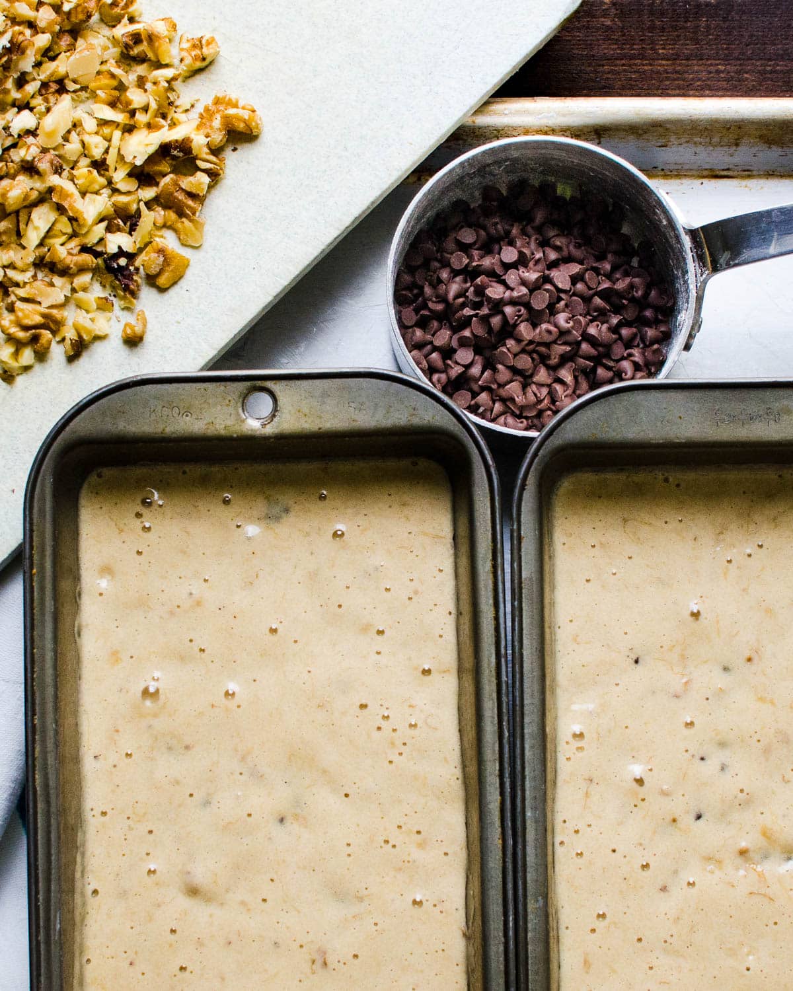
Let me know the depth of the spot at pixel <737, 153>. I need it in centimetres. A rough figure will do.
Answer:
Close to 42 cm.
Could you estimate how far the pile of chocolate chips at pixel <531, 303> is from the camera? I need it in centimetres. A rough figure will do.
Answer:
It's about 39 cm away.
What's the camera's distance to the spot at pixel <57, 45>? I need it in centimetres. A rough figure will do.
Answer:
40 cm, roughly.
